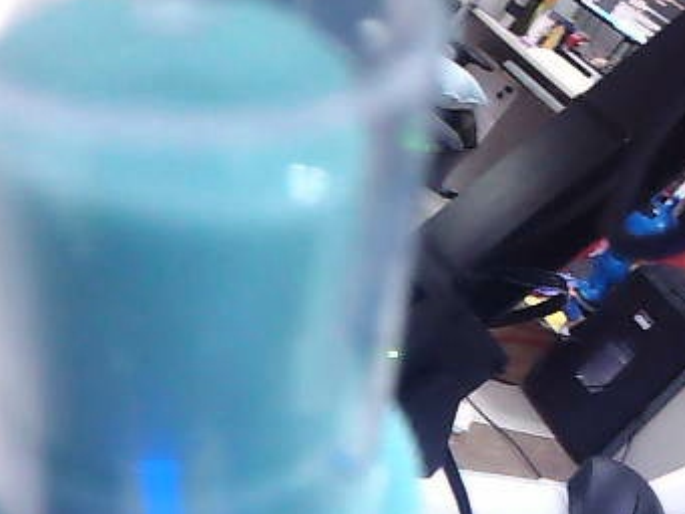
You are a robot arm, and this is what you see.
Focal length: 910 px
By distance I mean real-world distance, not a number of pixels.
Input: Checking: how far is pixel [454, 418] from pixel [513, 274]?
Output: 63 millimeters or so.
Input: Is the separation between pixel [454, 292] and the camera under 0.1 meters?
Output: no
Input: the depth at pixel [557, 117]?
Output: Approximately 397 millimeters.
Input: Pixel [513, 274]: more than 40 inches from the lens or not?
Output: no
